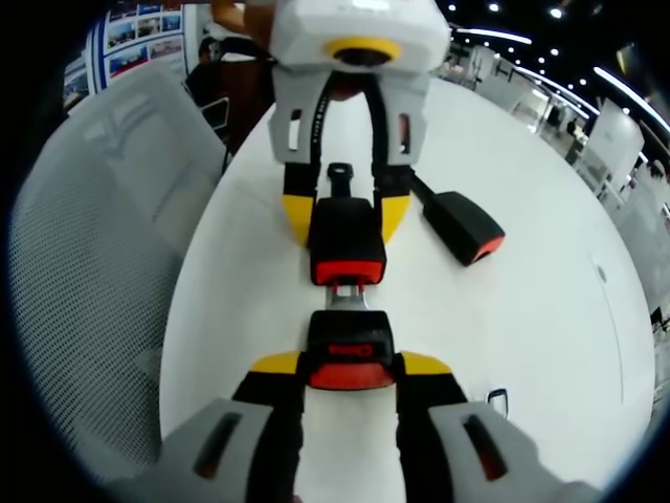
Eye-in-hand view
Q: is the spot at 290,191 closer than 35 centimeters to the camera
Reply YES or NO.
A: YES
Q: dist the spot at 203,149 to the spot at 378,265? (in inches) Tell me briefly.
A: The straight-line distance between the spot at 203,149 and the spot at 378,265 is 10.0 inches.
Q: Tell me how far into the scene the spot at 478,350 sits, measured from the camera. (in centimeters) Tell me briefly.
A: The spot at 478,350 is at a depth of 13.0 centimeters.
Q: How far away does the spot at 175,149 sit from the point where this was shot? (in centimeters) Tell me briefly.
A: Measured from the camera, the spot at 175,149 is 17.7 centimeters away.
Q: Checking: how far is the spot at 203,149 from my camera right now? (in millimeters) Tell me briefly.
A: The distance between the lens and the spot at 203,149 is 218 millimeters.
